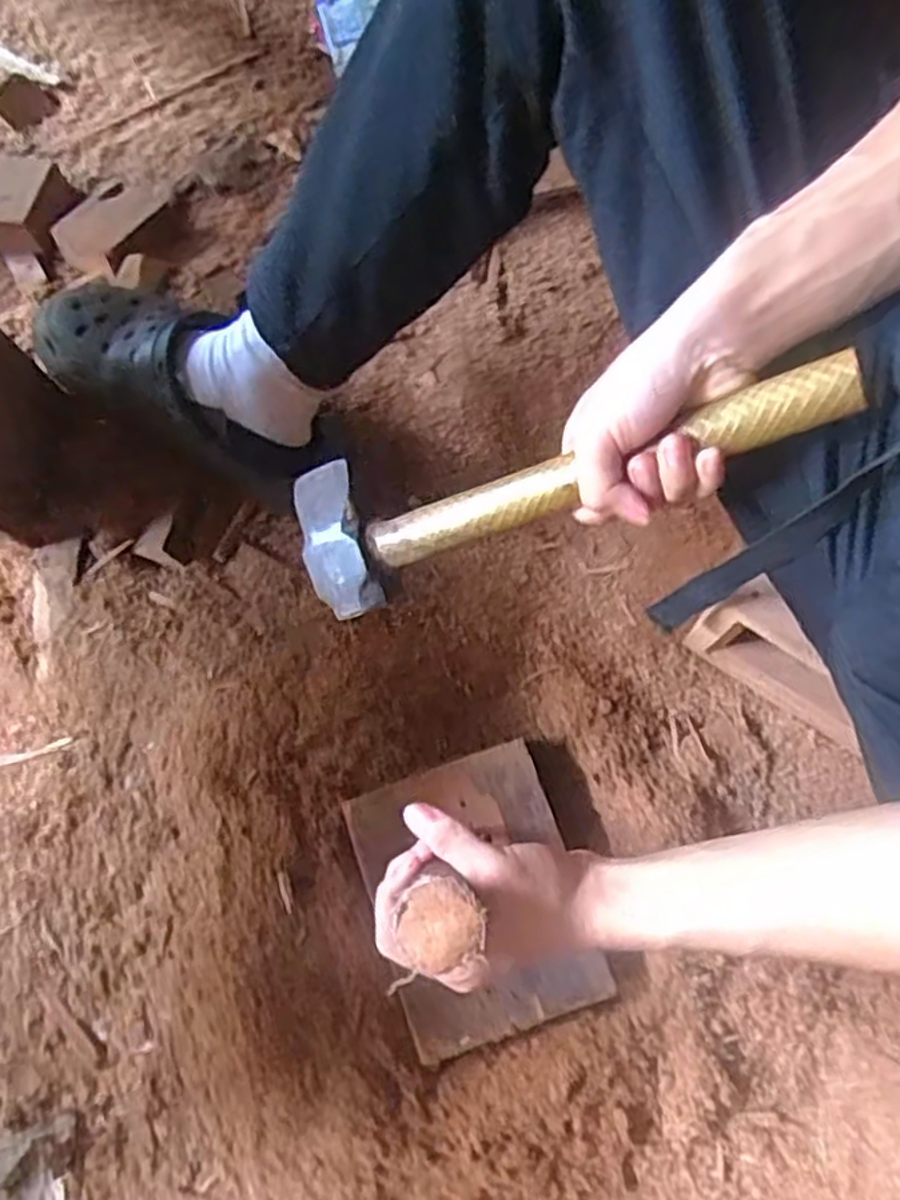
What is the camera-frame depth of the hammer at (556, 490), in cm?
42.4
